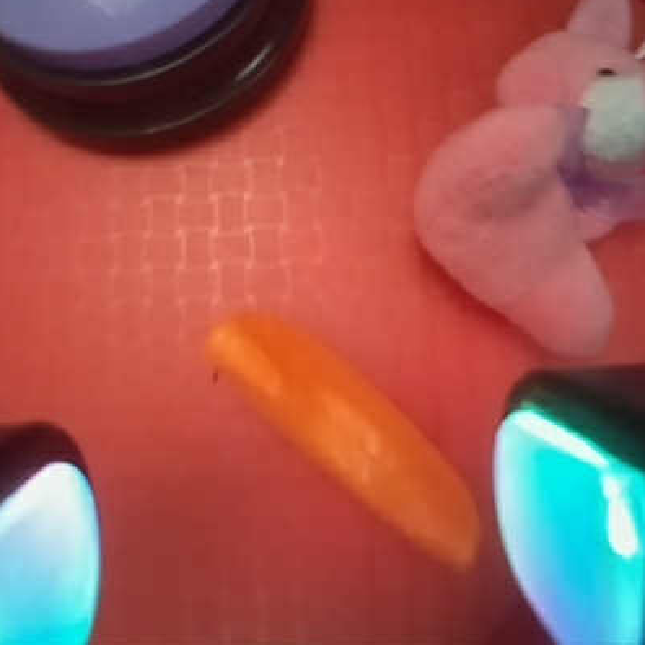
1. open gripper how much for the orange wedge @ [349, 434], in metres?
0.020
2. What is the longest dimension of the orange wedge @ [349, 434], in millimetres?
59
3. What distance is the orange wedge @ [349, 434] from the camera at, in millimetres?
101
